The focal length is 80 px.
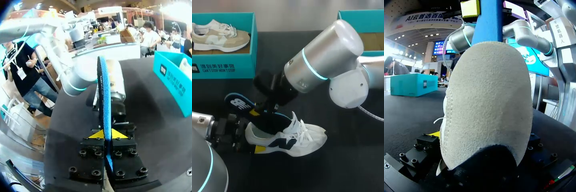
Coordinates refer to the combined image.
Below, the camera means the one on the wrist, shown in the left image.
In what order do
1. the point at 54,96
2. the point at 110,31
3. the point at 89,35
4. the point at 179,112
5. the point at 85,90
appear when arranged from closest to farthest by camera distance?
the point at 179,112, the point at 85,90, the point at 54,96, the point at 110,31, the point at 89,35

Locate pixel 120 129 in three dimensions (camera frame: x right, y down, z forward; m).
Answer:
(0.068, 0.095, 0.217)

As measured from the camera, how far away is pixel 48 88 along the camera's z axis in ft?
3.16

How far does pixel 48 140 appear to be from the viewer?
31.7 centimetres

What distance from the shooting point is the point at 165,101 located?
0.922 ft

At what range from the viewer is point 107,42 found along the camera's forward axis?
3.273ft

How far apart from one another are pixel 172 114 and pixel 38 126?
139.2 cm

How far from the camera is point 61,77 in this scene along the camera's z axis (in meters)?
0.33

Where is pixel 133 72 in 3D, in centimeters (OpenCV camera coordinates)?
(23.1, -14.7, 47.7)

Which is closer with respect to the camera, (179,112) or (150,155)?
(150,155)

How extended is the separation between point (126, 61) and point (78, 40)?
139.7 centimetres

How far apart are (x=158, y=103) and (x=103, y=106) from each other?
0.33m

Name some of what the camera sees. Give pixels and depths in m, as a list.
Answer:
- insole [103, 92]: 0.085 m

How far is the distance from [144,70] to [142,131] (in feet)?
1.34

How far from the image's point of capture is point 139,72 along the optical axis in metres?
0.47

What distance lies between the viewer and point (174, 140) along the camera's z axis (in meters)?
0.16

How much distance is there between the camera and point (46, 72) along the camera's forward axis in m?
1.19

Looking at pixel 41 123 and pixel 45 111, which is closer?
pixel 45 111
